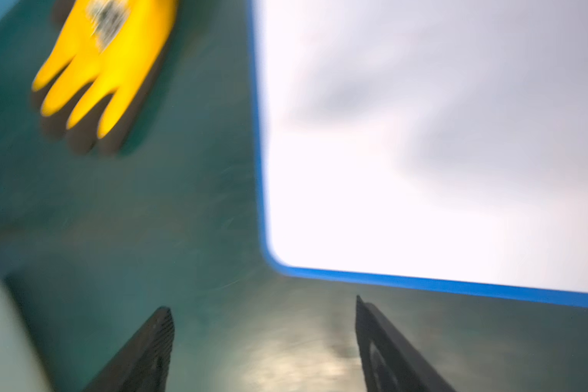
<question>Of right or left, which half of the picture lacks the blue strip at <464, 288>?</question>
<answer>left</answer>
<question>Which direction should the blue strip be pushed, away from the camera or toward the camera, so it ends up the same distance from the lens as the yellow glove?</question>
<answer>away from the camera</answer>
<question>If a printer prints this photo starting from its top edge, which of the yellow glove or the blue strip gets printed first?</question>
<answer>the yellow glove</answer>
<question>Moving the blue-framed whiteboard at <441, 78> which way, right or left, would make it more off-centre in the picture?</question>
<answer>right</answer>
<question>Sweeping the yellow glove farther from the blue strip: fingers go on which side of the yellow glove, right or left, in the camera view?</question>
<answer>right</answer>
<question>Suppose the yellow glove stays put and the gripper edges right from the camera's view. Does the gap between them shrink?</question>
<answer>no</answer>
